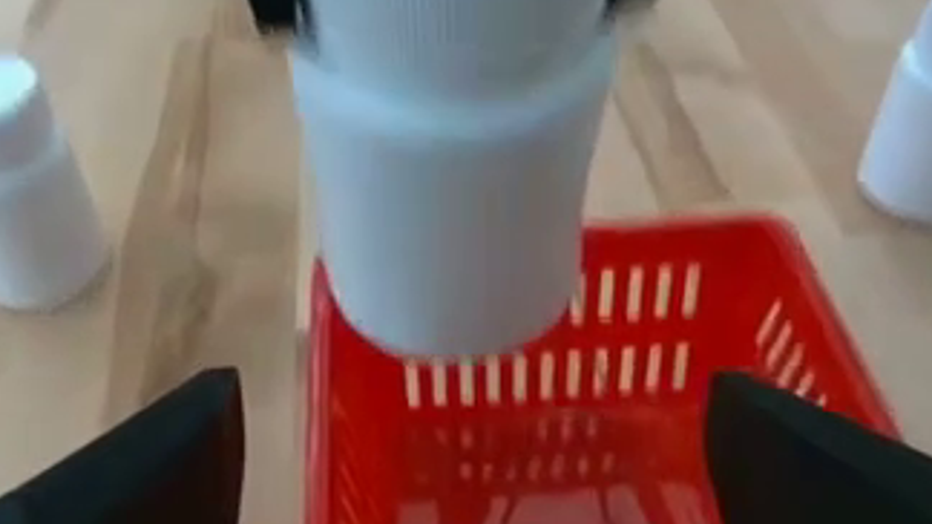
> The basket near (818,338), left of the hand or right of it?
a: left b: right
b
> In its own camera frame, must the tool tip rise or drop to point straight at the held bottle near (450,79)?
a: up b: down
a
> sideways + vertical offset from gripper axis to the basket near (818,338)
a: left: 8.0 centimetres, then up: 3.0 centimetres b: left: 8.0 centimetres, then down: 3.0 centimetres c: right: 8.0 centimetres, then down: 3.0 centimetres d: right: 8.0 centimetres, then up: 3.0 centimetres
c
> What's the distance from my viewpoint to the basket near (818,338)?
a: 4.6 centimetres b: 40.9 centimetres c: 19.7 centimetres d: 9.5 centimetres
c
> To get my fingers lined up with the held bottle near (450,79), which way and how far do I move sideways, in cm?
left: 0.5 centimetres
